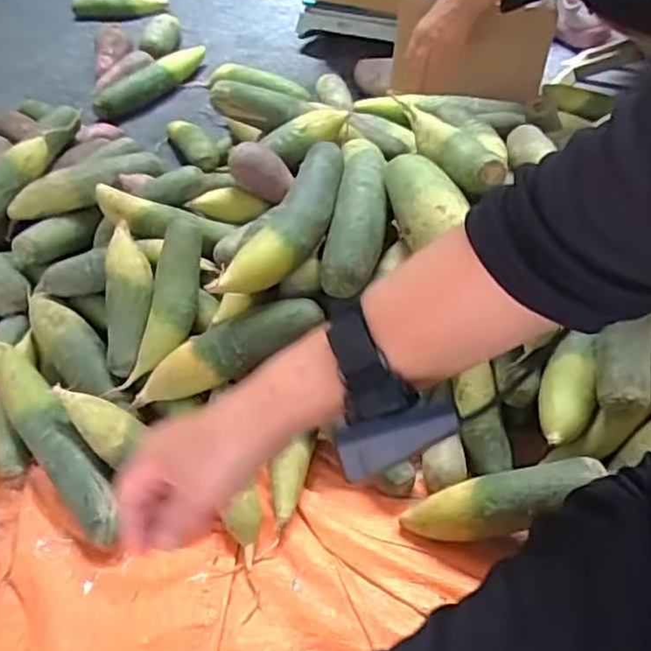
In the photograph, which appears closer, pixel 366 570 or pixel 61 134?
pixel 366 570

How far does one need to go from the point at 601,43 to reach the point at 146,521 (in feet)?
4.15

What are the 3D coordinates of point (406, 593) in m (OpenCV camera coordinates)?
(0.082, 0.271, 0.693)

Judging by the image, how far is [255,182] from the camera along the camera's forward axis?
931mm

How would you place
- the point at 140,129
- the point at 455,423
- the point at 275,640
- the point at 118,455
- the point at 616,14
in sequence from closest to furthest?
the point at 455,423 → the point at 275,640 → the point at 118,455 → the point at 616,14 → the point at 140,129

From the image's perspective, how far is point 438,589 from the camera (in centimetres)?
69.5

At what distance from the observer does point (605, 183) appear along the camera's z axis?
28.8 cm

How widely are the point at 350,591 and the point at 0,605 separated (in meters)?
0.36

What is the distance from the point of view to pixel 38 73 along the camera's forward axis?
1.44m

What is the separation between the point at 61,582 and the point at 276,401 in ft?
1.53

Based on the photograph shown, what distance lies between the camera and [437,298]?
37.0 centimetres

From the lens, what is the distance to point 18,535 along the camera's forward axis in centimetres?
74.5

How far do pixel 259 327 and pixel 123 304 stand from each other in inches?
6.70

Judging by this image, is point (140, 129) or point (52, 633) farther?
point (140, 129)

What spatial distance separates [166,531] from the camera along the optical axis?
16.48 inches

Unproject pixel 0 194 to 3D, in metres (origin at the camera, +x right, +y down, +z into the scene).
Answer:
(-0.475, -0.191, 0.974)

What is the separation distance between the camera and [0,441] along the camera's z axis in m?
0.79

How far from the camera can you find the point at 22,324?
3.042ft

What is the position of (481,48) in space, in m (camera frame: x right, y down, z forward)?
(0.243, -0.431, 1.055)

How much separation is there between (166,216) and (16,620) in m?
0.49

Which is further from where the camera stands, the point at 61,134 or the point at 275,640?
the point at 61,134

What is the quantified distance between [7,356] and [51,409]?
0.10 meters

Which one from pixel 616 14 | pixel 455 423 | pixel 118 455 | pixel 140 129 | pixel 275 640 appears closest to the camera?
pixel 455 423
